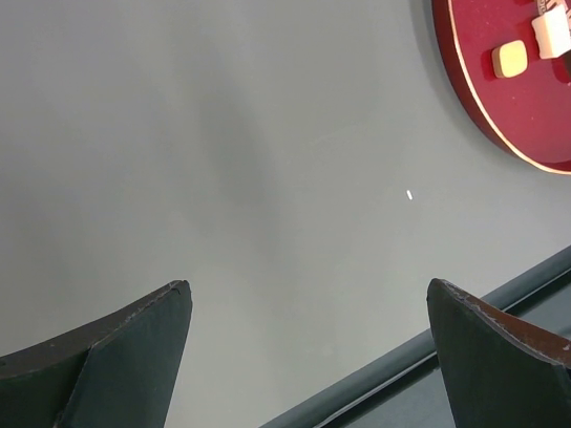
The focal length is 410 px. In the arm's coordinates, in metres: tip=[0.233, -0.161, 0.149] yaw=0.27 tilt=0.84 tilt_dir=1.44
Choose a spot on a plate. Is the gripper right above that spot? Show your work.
Plate: at (567, 127)
Going straight down, the gripper lands at: (230, 244)
Error right in the image: about 0.316 m
Error up in the image: about 0.093 m
Image right, in the arm's axes = (cos(yaw), sin(yaw)) = (cos(0.27), sin(0.27)) = (0.964, 0.267)
Image up, in the arm's axes = (-sin(yaw), cos(yaw)) = (-0.267, 0.964)
Move = error right * image right + error up * image up = 0.316 * (0.964, 0.267) + 0.093 * (-0.267, 0.964) = (0.280, 0.174) m
New position = tip + move = (0.233, -0.161) + (0.280, 0.174) = (0.513, 0.013) m
Distance to move = sqrt(0.280^2 + 0.174^2) = 0.330 m
Lined up (within 0.02 m)? 0.330 >= 0.02, so no
